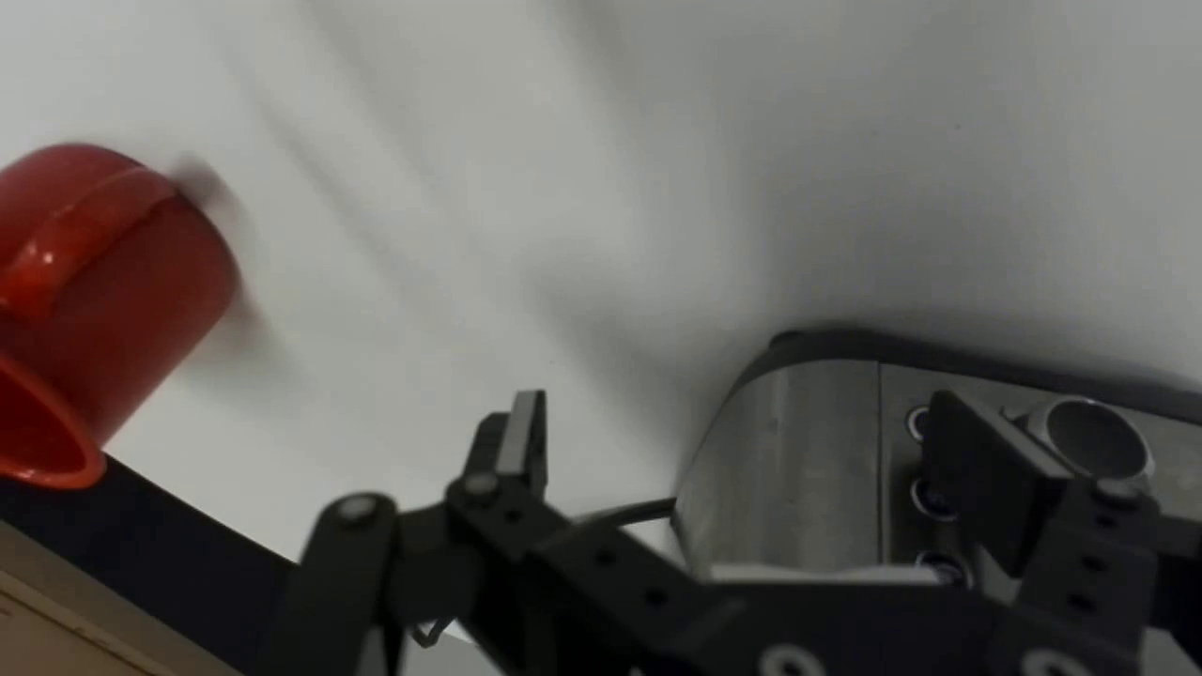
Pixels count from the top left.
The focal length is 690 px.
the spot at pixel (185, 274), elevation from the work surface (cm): 2.2
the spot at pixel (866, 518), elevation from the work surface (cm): 6.4
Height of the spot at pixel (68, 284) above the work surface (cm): 5.5
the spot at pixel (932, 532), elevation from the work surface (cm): 6.5
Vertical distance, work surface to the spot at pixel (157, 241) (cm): 2.4
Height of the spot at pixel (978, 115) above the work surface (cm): 0.0
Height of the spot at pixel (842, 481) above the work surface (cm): 5.5
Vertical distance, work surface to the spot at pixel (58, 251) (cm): 5.4
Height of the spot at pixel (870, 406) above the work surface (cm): 3.2
